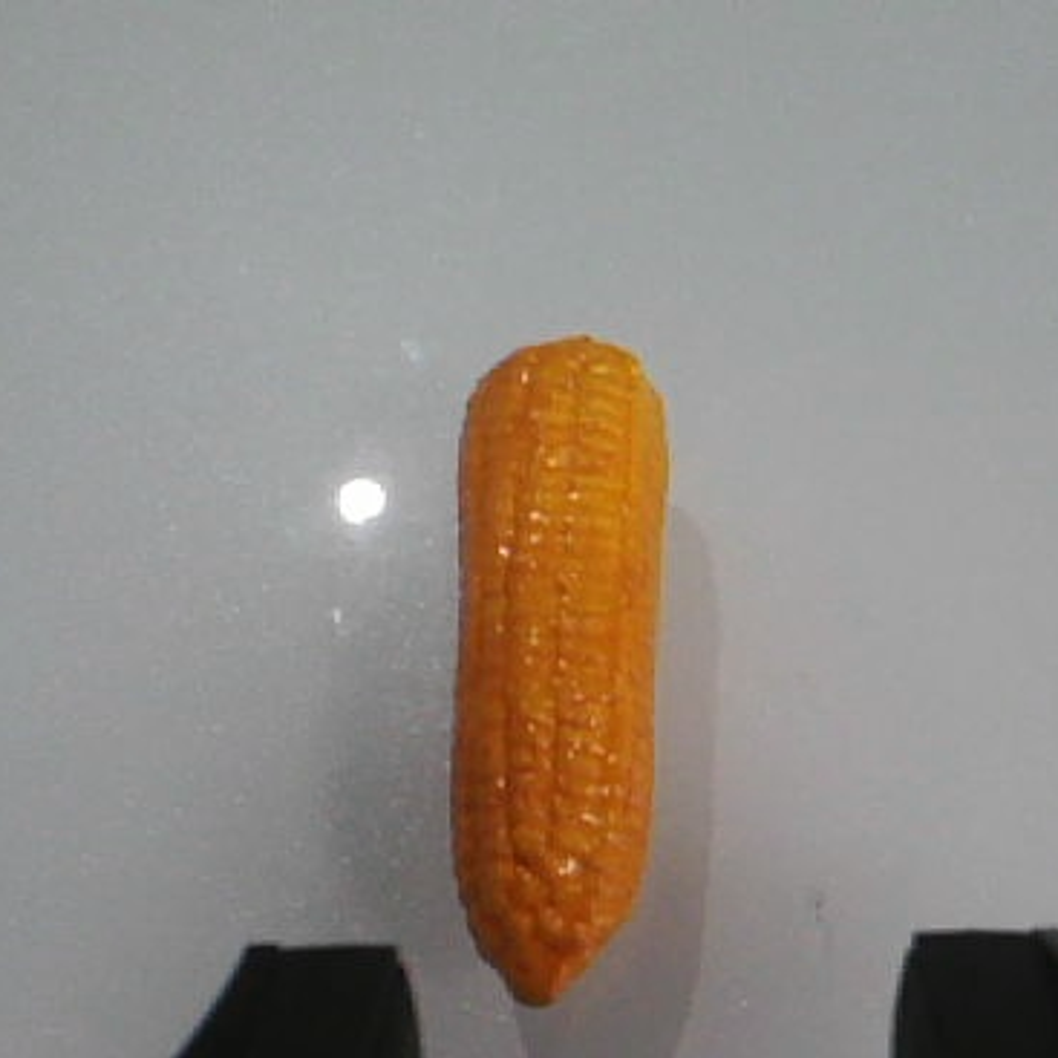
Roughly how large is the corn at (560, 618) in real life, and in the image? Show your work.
True size ~ 13.3 cm
Edges: (552, 999), (566, 342)
Size in the image = sqrt((566 - 552)**2 + (999 - 342)**2) = 657 px
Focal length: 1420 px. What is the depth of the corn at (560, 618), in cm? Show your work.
Depth = focal length * true size / size in the image = 1420 * 13.3 / 657 = 28.7 cm
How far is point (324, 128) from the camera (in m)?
0.379
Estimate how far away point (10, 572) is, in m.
0.328
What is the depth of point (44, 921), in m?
0.295
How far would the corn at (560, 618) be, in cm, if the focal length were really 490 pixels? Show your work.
Depth = focal length * true size / size in the image = 490 * 13.3 / 657 = 9.9 cm
